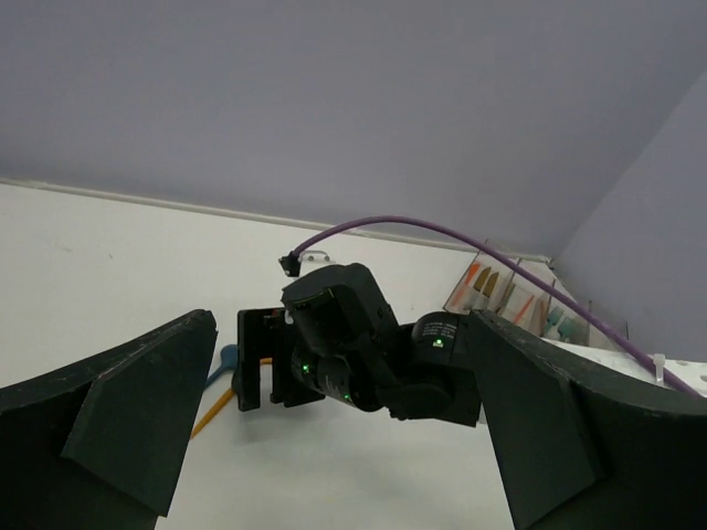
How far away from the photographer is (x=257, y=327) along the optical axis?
0.42 meters

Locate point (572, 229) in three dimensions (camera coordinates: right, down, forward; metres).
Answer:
(0.528, -0.103, 1.049)

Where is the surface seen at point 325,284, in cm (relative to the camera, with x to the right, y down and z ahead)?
(-2.3, 1.0, 32.3)

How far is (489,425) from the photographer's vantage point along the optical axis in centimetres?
12.9

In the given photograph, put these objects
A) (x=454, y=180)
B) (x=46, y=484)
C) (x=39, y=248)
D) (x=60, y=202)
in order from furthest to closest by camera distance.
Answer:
(x=454, y=180)
(x=60, y=202)
(x=39, y=248)
(x=46, y=484)

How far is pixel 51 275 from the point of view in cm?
53.2

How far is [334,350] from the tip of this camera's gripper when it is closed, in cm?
19.3

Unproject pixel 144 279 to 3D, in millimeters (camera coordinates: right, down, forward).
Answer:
(-286, 11, 578)

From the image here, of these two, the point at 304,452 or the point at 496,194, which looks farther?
the point at 496,194

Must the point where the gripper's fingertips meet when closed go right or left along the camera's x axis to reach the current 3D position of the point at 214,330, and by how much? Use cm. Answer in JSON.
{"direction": "left", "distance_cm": 4.5}

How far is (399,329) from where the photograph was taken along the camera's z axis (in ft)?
1.22

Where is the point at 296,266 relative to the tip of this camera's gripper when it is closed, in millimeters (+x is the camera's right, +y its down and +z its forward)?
(-53, -21, 277)

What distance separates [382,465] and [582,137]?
0.75 m

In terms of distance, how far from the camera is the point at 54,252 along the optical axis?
562mm

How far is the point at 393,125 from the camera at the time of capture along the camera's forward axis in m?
0.76

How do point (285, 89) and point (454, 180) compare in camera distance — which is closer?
point (285, 89)

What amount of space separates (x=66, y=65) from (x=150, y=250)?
0.27m

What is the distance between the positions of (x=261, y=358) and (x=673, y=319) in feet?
2.67

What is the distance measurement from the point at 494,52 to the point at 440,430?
23.66 inches

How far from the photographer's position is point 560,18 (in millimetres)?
695

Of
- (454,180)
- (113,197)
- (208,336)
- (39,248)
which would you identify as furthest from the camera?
(454,180)

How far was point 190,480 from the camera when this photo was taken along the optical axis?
408mm

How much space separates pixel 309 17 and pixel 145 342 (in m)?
0.63

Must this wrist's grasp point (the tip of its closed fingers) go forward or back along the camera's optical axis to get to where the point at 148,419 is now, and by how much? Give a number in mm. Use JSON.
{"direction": "back", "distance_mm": 45}

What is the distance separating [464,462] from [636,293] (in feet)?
2.02

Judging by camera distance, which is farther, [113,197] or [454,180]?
[454,180]

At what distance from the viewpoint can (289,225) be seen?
81.8 centimetres
